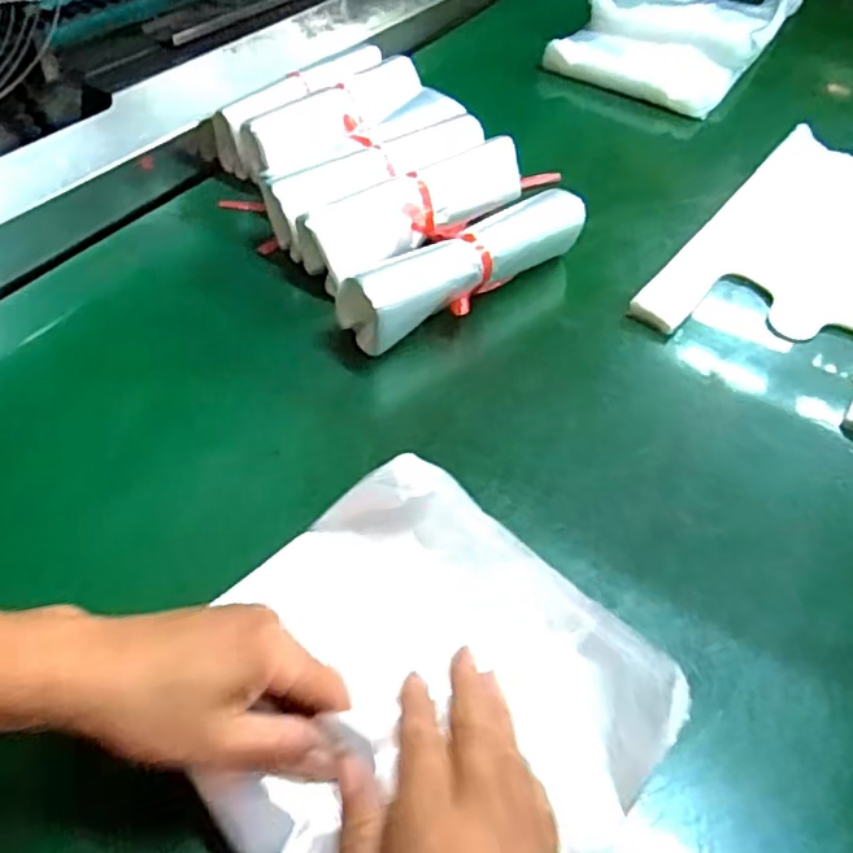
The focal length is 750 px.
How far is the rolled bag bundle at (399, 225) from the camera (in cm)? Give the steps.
Edge pixels: (304, 262), (516, 152)
True size ≈ 19.4 cm
Apparent size = √((516 - 304)² + (262 - 152)²) = 239 px
Distance from the camera = focal length · true size / apparent size = 750 · 19.4 / 239 = 60.9 cm
